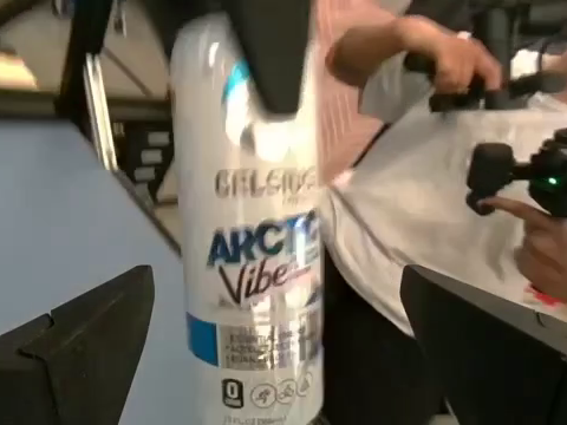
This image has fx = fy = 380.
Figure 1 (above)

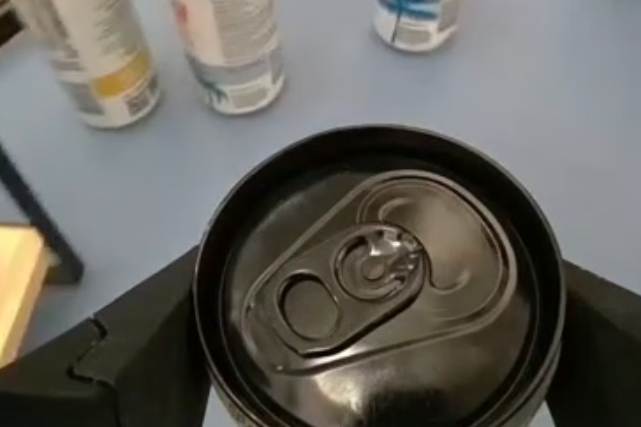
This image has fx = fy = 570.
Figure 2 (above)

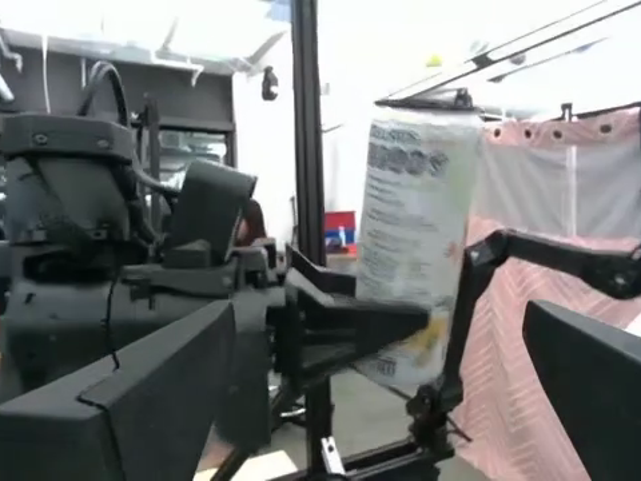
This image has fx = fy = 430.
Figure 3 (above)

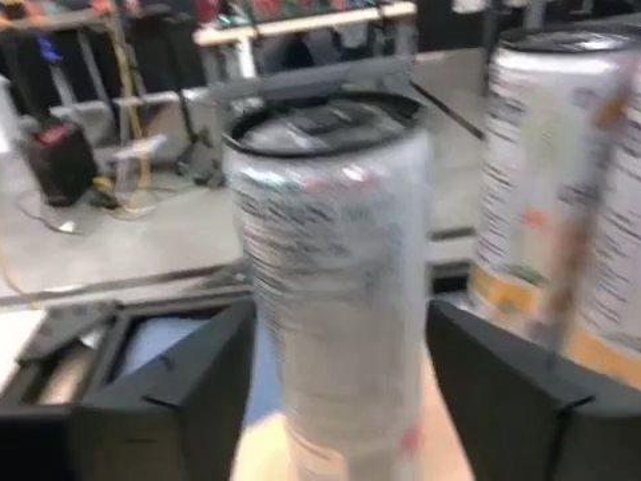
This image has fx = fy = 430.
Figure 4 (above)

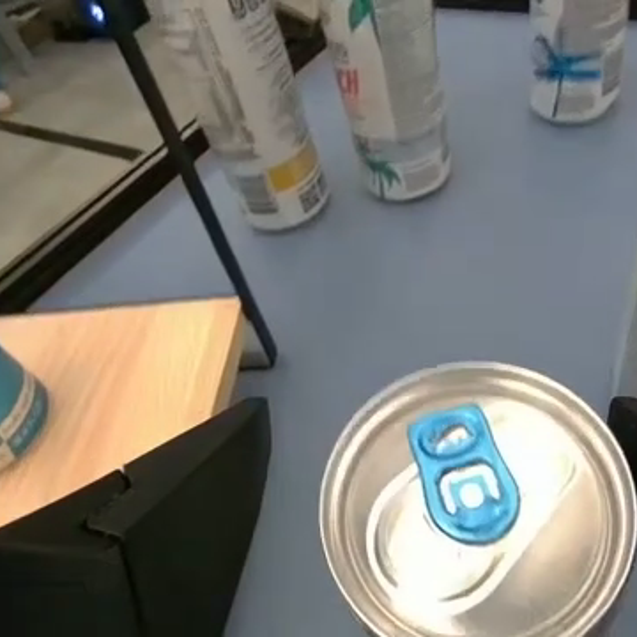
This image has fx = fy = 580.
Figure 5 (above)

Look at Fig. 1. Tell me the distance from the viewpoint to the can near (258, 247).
10.6 centimeters.

